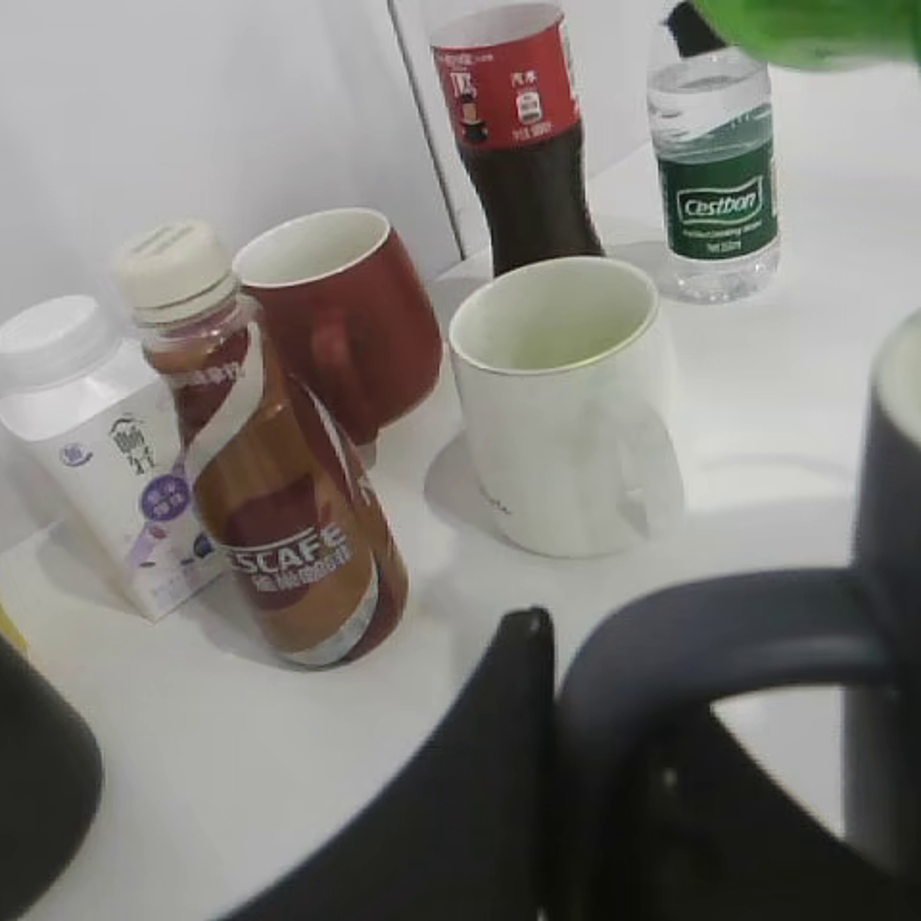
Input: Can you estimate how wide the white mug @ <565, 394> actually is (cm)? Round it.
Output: 8 cm
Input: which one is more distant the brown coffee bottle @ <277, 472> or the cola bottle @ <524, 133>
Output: The cola bottle
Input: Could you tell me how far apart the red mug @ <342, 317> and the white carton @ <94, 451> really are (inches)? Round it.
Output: 5 in
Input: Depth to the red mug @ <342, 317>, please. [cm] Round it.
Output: 43 cm
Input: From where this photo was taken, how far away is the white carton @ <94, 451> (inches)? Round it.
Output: 14 in
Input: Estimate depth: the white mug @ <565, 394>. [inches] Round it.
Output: 13 in
